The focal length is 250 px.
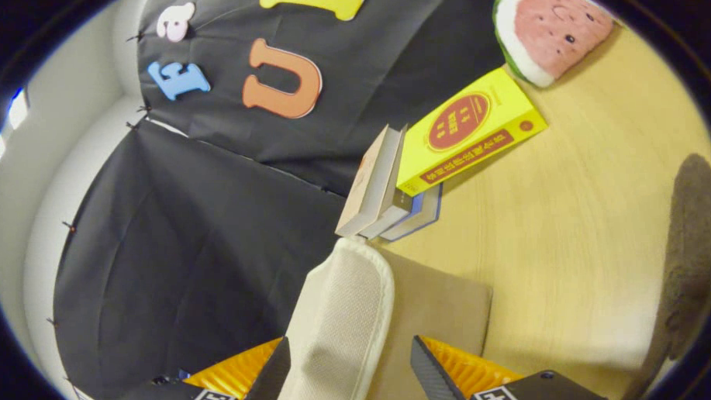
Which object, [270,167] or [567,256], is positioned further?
[270,167]

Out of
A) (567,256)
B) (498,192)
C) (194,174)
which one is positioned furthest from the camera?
(194,174)

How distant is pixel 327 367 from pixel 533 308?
0.586ft

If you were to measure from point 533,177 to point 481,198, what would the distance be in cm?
9.2

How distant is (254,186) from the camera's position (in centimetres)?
105.6

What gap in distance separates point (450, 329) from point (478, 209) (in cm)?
20.2

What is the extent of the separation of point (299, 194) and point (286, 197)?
59 millimetres

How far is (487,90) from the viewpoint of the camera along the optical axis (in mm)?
330

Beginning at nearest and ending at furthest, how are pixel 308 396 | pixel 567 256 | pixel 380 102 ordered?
1. pixel 308 396
2. pixel 567 256
3. pixel 380 102

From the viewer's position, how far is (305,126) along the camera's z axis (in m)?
0.889

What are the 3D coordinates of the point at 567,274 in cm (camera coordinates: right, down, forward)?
(17.9, 6.4, 14.3)

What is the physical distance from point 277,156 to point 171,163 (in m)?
0.603

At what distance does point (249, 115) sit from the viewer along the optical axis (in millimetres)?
929

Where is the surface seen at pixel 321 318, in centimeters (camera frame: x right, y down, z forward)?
(-2.2, 8.5, 14.0)

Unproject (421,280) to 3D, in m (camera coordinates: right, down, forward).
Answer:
(0.051, 0.070, 0.180)

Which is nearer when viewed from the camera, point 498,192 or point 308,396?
point 308,396

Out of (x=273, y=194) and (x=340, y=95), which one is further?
(x=273, y=194)

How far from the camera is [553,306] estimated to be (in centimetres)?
13.8

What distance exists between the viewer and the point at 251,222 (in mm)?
991

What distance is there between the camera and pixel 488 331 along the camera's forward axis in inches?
7.23

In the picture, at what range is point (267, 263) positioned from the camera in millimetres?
935

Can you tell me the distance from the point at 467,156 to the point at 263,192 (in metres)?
0.918

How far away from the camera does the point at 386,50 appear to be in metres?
0.551
